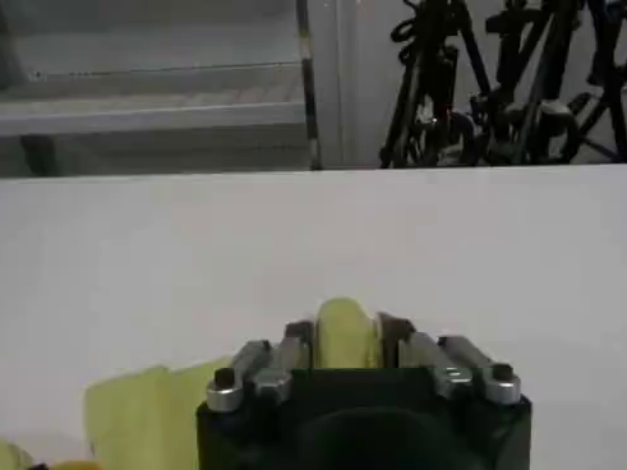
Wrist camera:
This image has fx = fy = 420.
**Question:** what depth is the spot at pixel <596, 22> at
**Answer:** 85.7 cm

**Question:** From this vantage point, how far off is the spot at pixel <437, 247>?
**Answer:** 27.5 cm

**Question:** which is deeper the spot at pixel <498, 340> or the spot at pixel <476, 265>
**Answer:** the spot at pixel <476, 265>

